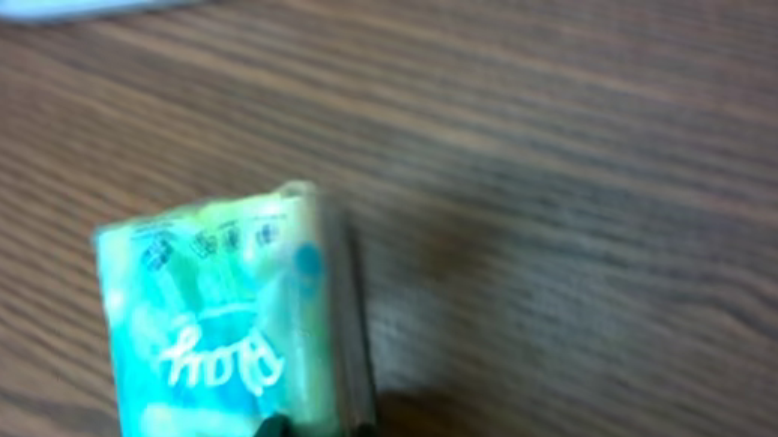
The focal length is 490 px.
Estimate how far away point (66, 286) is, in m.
0.130
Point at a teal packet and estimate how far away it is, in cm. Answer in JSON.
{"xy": [230, 305], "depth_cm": 9.3}
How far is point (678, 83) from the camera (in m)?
0.101
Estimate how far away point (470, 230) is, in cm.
10.9
